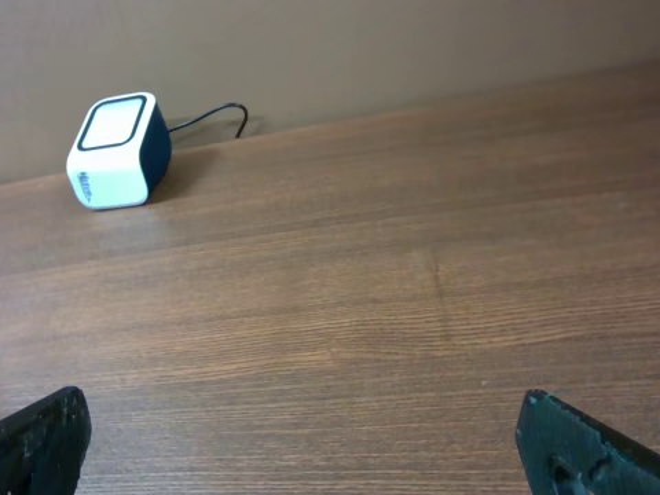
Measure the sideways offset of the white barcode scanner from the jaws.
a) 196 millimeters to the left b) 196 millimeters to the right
a
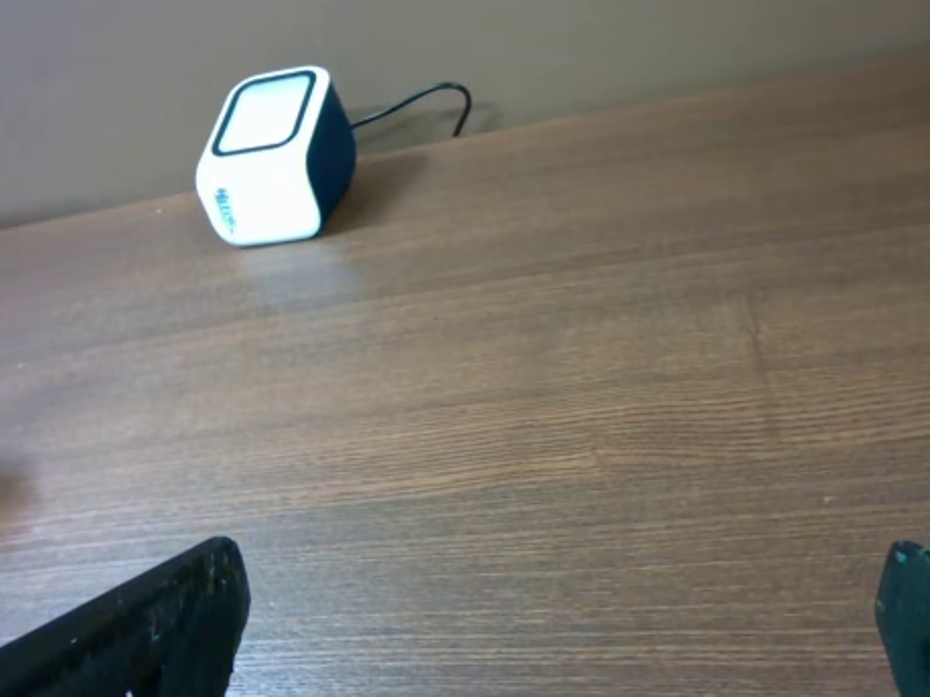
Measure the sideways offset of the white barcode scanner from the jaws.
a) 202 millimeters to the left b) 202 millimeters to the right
a
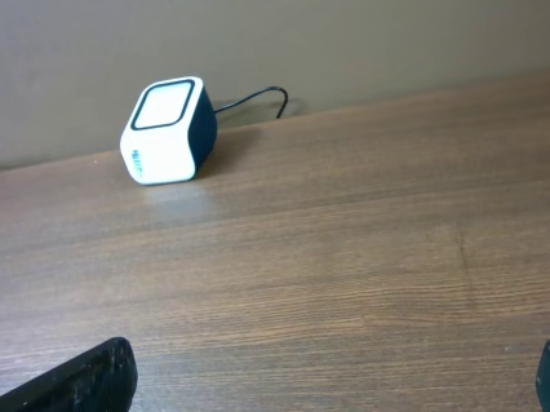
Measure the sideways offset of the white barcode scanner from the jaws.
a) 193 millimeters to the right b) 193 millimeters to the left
b
